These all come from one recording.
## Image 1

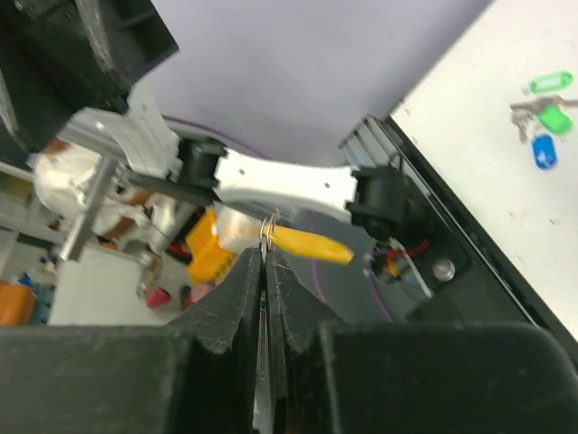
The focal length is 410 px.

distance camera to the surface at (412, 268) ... 61 centimeters.
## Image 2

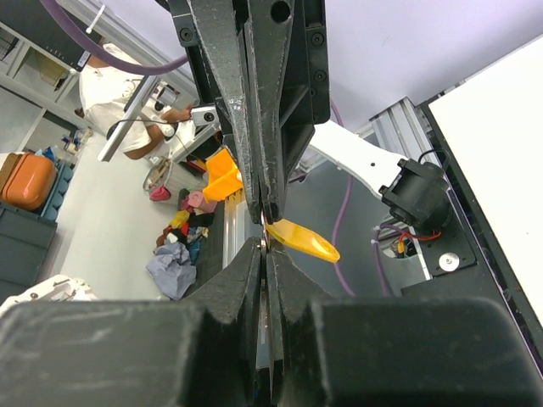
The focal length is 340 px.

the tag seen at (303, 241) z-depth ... 14 centimeters.
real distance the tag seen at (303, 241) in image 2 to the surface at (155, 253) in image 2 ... 251 centimeters.
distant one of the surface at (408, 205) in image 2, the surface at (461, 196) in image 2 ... The surface at (461, 196) in image 2.
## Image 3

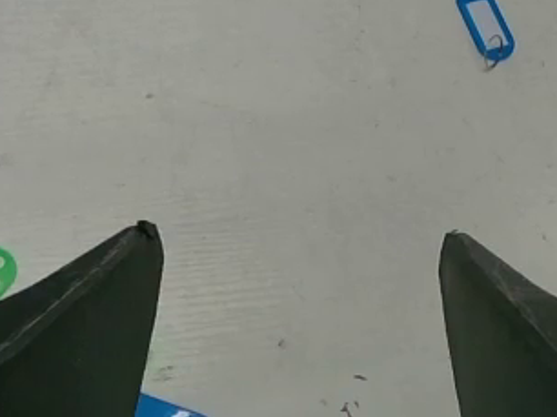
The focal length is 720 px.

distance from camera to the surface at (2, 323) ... 10 centimeters.
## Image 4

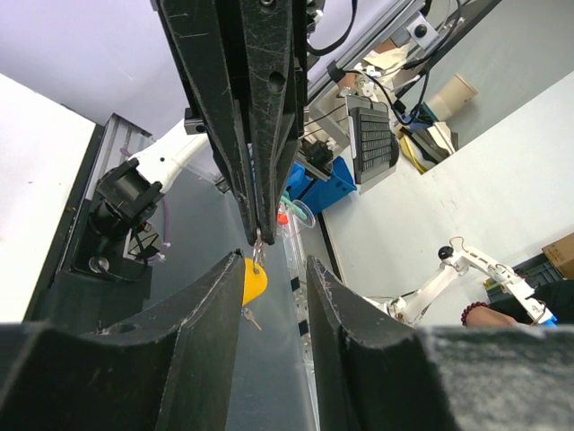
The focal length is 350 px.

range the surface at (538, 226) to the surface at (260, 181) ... 225 centimeters.
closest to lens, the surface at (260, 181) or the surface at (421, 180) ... The surface at (260, 181).
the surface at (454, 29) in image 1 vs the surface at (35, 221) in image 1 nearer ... The surface at (454, 29) in image 1.
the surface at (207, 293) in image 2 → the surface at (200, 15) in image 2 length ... 11 centimeters.
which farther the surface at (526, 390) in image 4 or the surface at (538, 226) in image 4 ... The surface at (538, 226) in image 4.
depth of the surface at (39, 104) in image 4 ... 64 centimeters.
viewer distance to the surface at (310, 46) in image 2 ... 16 centimeters.
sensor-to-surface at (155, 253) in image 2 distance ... 247 centimeters.
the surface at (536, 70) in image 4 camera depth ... 251 centimeters.
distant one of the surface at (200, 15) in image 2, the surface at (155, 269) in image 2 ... The surface at (155, 269) in image 2.
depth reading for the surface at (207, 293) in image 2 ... 8 centimeters.
